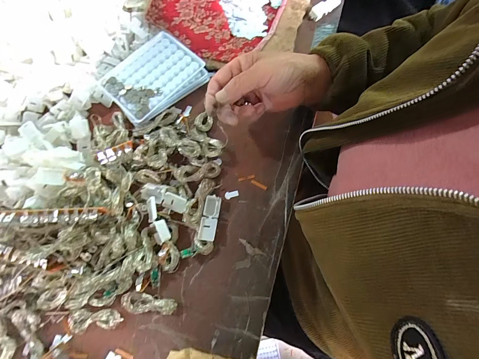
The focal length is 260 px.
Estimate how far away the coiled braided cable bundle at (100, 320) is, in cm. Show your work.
Edges: (68, 325), (123, 317)
Physical size ≈ 6.3 cm
Apparent size = √((123 - 68)² + (325 - 317)²) = 56 px
Distance from the camera = focal length × physical size / apparent size = 260 × 6.3 / 56 = 29.2 cm
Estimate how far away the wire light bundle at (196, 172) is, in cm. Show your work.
Edges: (173, 176), (221, 167)
Physical size ≈ 6.2 cm
Apparent size = √((221 - 173)² + (176 - 167)²) = 49 px
Distance from the camera = focal length × physical size / apparent size = 260 × 6.2 / 49 = 32.9 cm
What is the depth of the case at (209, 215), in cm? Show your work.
Edges: (214, 194), (205, 241)
Physical size ≈ 5.9 cm
Apparent size = √((214 - 205)² + (241 - 194)²) = 48 px
Distance from the camera = focal length × physical size / apparent size = 260 × 5.9 / 48 = 32.0 cm
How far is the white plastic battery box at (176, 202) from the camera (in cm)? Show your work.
Edges: (163, 198), (186, 207)
Physical size ≈ 3.0 cm
Apparent size = √((186 - 163)² + (207 - 198)²) = 25 px
Distance from the camera = focal length × physical size / apparent size = 260 × 3.0 / 25 = 31.2 cm
